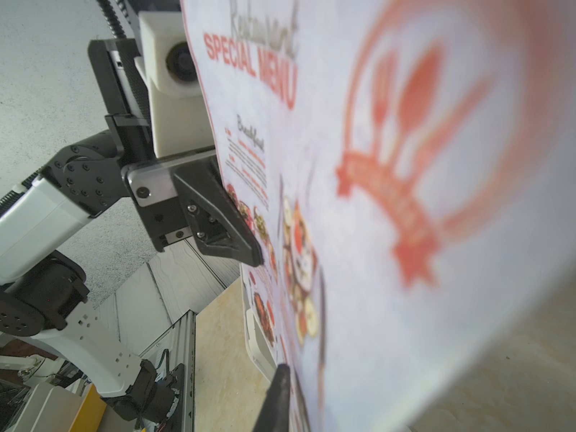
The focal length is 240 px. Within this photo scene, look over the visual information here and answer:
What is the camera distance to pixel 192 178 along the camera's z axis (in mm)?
154

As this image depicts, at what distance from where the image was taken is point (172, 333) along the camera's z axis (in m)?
0.755

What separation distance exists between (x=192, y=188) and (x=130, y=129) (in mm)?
122

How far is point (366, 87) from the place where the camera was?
0.042 meters

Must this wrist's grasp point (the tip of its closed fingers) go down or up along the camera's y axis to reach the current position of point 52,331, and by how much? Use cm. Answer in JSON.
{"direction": "down", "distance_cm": 10.5}

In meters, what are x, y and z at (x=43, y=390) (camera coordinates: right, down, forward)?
(-0.618, 0.412, 0.622)

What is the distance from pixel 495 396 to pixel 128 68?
463mm

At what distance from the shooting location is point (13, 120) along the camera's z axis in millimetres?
569

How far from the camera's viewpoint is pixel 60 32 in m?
0.557

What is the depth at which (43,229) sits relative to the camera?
0.278m

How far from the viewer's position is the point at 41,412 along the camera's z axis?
0.582 m

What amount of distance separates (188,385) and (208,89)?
0.652 meters

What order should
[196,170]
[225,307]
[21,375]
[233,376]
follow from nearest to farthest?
[196,170] → [233,376] → [225,307] → [21,375]

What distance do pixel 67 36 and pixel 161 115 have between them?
637mm

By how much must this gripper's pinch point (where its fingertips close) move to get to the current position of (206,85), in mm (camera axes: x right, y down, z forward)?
(-40, -107, 15)

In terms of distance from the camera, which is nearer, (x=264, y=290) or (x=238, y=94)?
(x=238, y=94)

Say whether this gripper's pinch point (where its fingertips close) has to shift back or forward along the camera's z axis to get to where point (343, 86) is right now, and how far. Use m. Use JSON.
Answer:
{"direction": "back", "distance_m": 0.047}

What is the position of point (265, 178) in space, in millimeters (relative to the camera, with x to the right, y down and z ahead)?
(-8, -13, 92)

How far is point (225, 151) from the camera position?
0.397 feet

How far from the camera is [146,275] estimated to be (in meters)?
0.740

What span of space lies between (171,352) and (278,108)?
813 mm

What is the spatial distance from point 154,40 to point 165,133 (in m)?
0.057

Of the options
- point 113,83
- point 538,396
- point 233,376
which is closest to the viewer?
point 113,83

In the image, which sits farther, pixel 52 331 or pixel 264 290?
pixel 52 331

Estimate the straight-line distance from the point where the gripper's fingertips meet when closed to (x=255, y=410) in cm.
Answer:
42.8

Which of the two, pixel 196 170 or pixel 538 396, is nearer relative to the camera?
pixel 196 170

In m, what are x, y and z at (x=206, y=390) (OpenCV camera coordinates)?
(-0.180, 0.361, 0.528)
